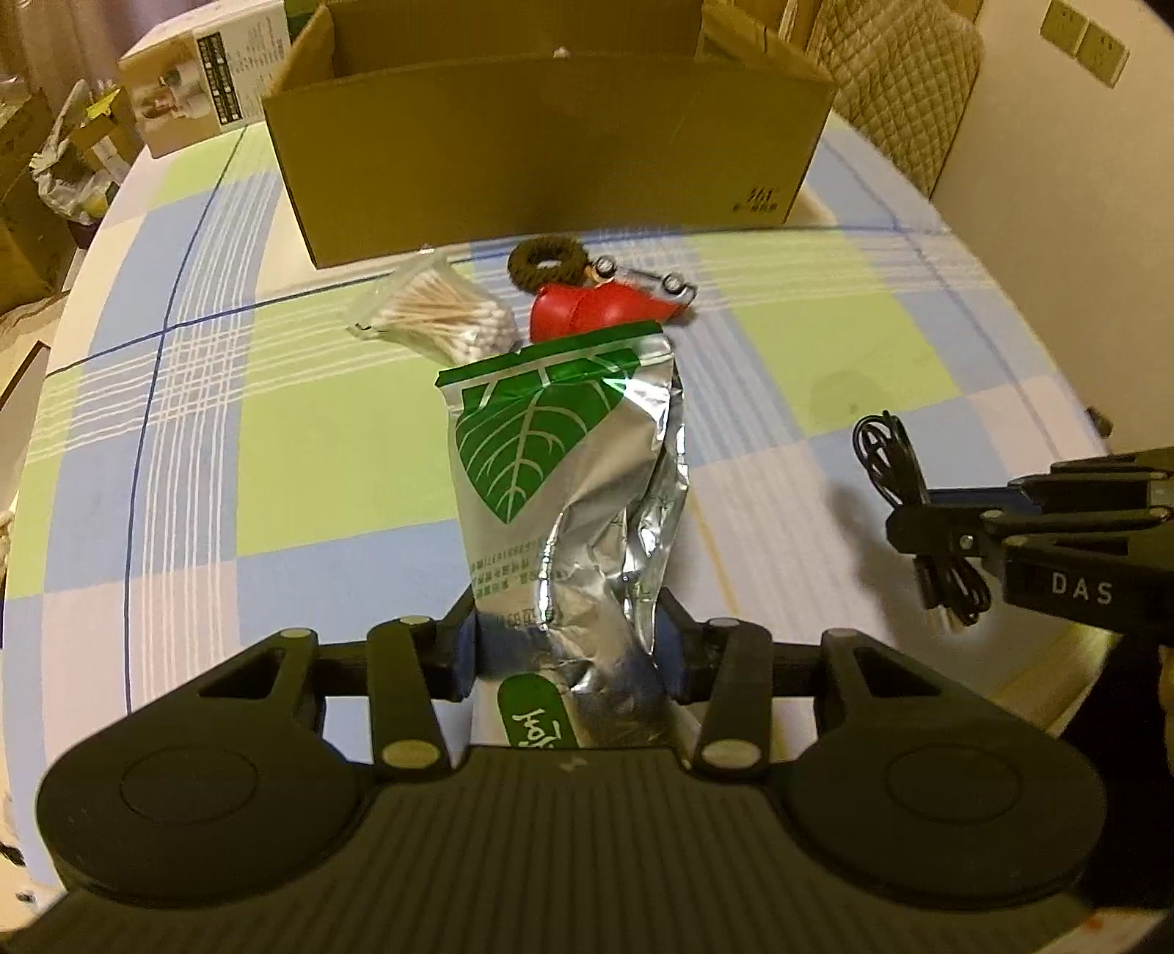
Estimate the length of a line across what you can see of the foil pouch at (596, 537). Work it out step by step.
Real size ≈ 5.4 cm
Opposite edges: (466, 551), (675, 530)
Size in the image = sqrt((675 - 466)^2 + (551 - 530)^2) = 210 px
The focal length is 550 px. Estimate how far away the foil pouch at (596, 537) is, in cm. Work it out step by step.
Distance from the camera = focal length * real size / size in the image = 550 * 5.4 / 210 = 14.1 cm
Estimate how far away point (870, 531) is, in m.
0.246
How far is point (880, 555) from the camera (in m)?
0.240
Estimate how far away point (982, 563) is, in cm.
15.2
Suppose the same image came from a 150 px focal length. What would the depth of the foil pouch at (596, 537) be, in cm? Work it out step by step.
Distance from the camera = focal length * real size / size in the image = 150 * 5.4 / 210 = 3.9 cm
